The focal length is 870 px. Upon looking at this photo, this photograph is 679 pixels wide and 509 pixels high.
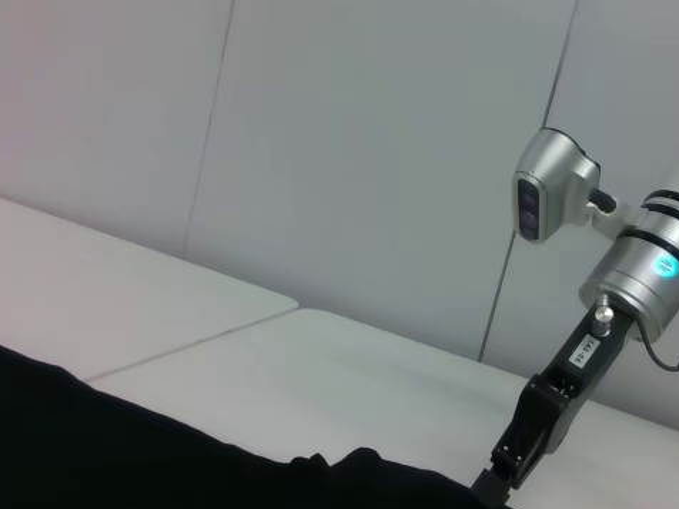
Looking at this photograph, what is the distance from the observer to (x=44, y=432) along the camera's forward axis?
1.753ft

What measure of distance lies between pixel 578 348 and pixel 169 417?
275 mm

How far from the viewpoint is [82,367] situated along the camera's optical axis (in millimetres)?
649

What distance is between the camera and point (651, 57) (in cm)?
83.4

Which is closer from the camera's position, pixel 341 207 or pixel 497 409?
pixel 497 409

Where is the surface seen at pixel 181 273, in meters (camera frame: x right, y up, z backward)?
(-0.173, -0.020, -0.965)

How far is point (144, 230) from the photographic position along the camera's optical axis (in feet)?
3.460

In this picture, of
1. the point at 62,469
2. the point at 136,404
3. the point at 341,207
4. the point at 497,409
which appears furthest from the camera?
the point at 341,207

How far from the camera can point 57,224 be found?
104.3 centimetres

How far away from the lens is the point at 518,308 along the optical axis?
2.974 feet

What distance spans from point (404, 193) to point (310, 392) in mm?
307

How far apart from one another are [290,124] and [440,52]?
7.37 inches

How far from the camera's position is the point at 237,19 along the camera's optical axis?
97.4cm

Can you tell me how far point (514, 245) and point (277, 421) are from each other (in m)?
0.373

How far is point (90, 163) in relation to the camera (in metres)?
1.063

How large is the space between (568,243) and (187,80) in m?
0.467

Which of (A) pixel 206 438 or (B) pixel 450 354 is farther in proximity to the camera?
(B) pixel 450 354

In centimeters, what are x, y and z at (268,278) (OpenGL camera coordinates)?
(-8.2, -2.8, -100.8)

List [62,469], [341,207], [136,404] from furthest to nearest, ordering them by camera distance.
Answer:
1. [341,207]
2. [136,404]
3. [62,469]

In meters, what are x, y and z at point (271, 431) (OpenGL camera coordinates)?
(-0.047, -0.124, -0.616)

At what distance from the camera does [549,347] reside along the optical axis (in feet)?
2.951

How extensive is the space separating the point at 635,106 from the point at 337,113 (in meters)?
0.311

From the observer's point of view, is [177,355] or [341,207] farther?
[341,207]
